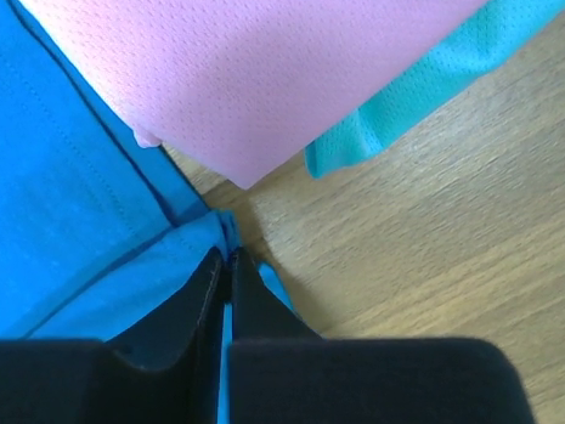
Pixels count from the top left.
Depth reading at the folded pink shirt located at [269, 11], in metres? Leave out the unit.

0.076

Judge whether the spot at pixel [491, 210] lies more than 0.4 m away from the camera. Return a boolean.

False

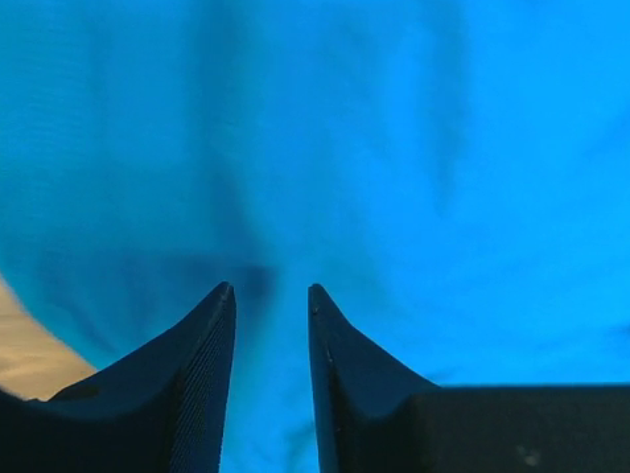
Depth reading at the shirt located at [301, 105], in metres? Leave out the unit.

0.152

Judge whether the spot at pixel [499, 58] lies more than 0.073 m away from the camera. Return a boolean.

True

